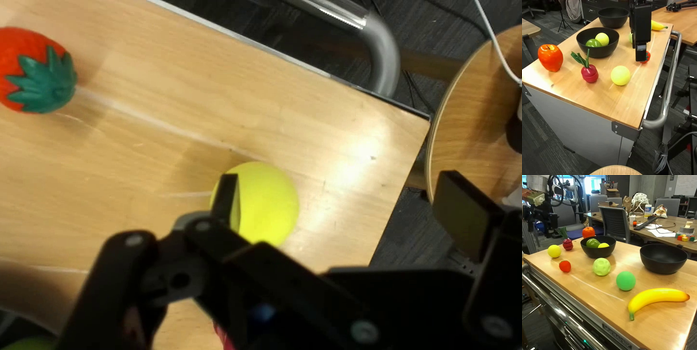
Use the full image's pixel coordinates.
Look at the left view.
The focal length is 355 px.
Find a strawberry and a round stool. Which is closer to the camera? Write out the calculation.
Strawberry: at (21, 71), depth ≈ 17.6 cm
Round stool: at (451, 126), depth ≈ 40.5 cm
Comparison: 17.6 < 40.5
Answer: strawberry
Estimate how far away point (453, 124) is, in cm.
40.5
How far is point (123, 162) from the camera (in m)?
0.244
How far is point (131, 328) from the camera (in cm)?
7.6
